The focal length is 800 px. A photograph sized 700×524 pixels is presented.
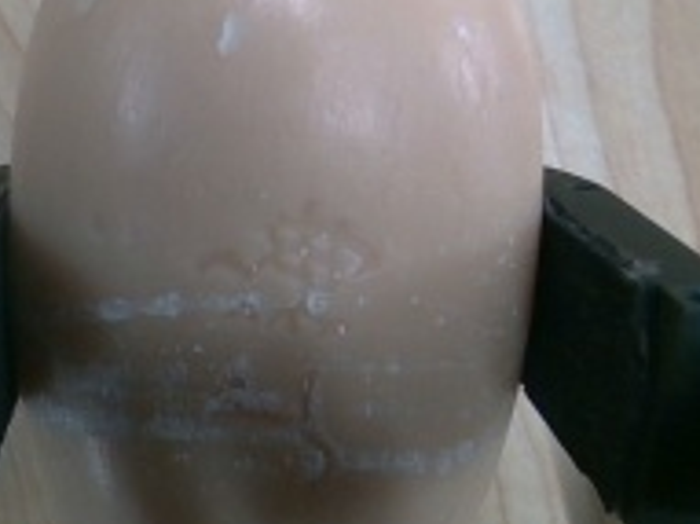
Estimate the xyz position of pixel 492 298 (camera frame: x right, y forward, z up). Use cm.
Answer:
(1.4, 8.6, -0.4)

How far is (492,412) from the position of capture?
0.299 feet

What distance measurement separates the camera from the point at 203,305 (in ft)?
0.252

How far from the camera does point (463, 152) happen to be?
0.079m

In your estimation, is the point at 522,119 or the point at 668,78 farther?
the point at 668,78

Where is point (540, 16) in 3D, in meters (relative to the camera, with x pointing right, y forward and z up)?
(0.030, 0.133, 0.040)

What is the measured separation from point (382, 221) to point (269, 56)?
0.019 m

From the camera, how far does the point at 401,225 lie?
0.255 ft

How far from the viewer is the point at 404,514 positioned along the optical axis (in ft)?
0.293

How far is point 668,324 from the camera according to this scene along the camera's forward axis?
76mm

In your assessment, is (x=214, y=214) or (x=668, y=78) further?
(x=668, y=78)

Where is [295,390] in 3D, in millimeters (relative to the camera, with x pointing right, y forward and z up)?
(-6, 81, -13)

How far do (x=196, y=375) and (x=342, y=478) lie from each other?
0.062ft

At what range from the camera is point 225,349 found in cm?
7.8

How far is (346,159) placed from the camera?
0.243 feet

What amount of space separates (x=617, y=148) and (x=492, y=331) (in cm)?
6.9

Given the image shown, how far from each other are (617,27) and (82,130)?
9.6cm

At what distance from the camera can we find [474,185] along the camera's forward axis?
80 millimetres

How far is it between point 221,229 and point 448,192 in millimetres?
22
